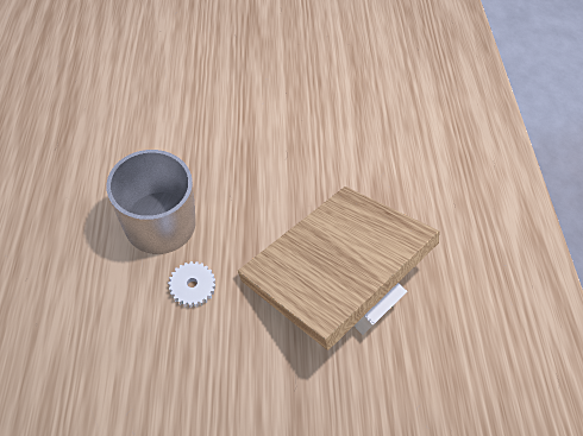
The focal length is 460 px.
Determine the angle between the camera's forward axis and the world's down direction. 30°.
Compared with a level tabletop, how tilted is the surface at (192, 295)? 1°.
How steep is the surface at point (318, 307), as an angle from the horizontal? 26°.
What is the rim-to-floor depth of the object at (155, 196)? 6.6 cm.
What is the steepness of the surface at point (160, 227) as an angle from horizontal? 90°.
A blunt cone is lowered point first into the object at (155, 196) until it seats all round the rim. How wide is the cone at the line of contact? 6.6 cm.
